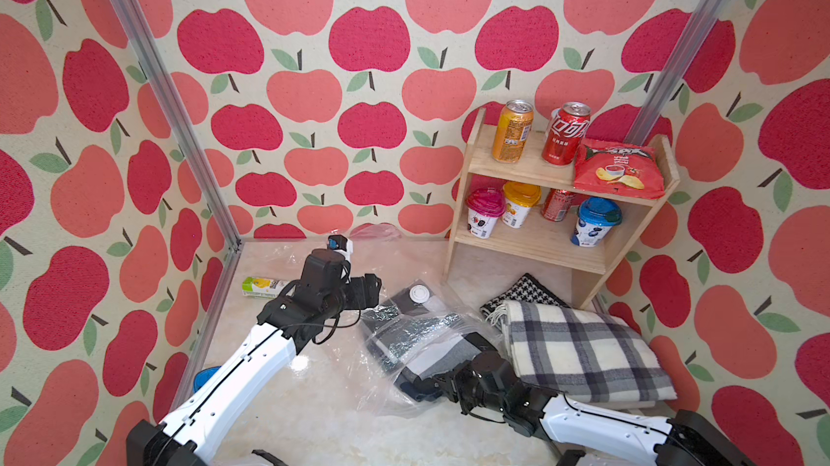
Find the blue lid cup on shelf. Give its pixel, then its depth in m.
(596, 215), 0.838 m
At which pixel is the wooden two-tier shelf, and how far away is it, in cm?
(577, 215), 86.1 cm
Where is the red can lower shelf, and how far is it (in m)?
(556, 205), 0.930 m
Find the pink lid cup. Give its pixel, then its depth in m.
(484, 205), 0.868 m
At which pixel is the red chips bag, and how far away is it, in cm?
(642, 176), 69.9 cm
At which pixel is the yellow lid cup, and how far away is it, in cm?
(519, 197), 89.5 cm
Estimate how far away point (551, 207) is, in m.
0.944
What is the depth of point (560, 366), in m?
0.848
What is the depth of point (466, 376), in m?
0.764
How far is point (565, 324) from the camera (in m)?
0.916
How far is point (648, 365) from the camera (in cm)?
85.5
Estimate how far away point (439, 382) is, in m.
0.805
